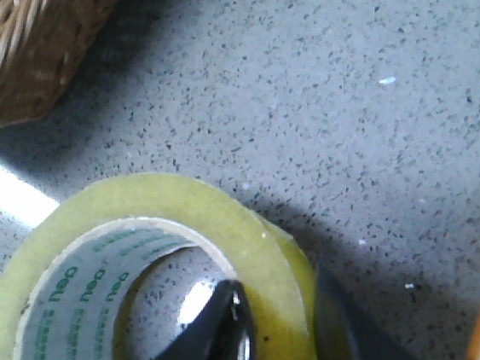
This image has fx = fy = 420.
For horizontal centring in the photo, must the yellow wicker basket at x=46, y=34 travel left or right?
Right

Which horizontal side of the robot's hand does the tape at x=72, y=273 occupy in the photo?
Left

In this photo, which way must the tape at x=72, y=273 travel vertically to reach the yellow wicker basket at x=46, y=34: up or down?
Up

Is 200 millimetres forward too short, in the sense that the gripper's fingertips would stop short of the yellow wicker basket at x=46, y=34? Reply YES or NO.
NO

